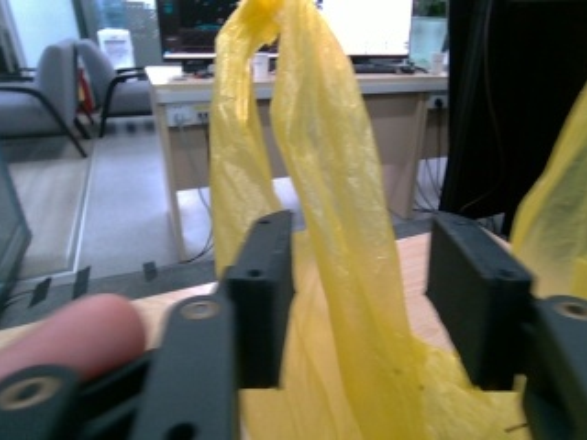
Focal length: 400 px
Question: Not the pixel distance, the real one: how far is the spot at pixel (x=2, y=253) from the spot at pixel (x=87, y=173), in meters? Number only.
Answer: 1.34

Question: Not the pixel distance, the real one: how far is the spot at pixel (x=380, y=68) from the spot at pixel (x=44, y=37), in meters? Number only.
Answer: 3.62

Question: Not the pixel distance, the real one: how far is the spot at pixel (x=270, y=314) from the spot at pixel (x=46, y=261), in meters? Number only.
Answer: 2.01

Question: What's the camera depth reading for the spot at pixel (x=2, y=253), in meters? Number only.
Answer: 1.53

Question: Camera-to-spot at pixel (x=479, y=365) range, in meters? Number only.
Answer: 0.07

Question: What's the camera's distance to the spot at pixel (x=46, y=261), in meters? Number only.
Answer: 1.78

Question: From the camera's point of view, is the spot at pixel (x=44, y=37) or the spot at pixel (x=270, y=314) farther away?
Answer: spot at pixel (x=44, y=37)

Question: is the spot at pixel (x=87, y=173) more distant from the lens than the spot at pixel (x=380, y=68)
Answer: yep

